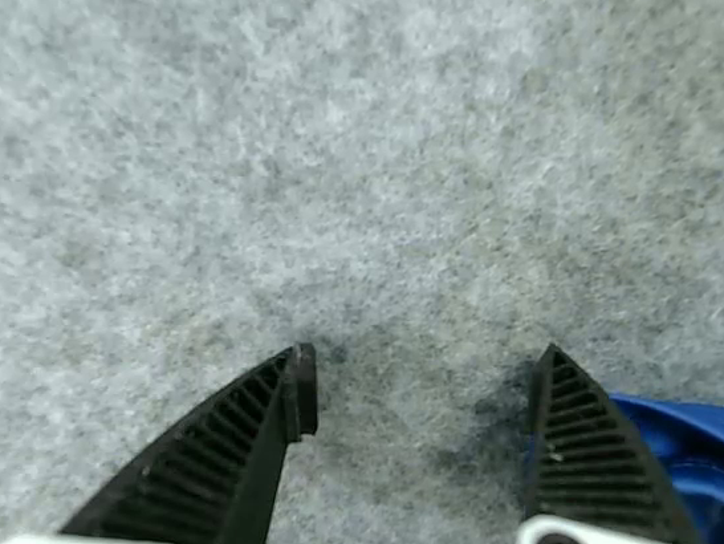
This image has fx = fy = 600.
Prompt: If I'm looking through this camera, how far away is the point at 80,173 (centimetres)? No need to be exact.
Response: 10 cm

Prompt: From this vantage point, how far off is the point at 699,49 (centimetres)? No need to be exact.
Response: 11 cm

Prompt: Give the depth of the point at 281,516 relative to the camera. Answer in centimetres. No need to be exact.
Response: 13 cm

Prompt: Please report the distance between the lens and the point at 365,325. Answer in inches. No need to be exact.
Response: 5 in

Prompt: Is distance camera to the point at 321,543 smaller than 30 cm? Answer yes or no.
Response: yes

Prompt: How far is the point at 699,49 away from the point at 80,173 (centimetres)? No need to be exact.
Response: 11 cm

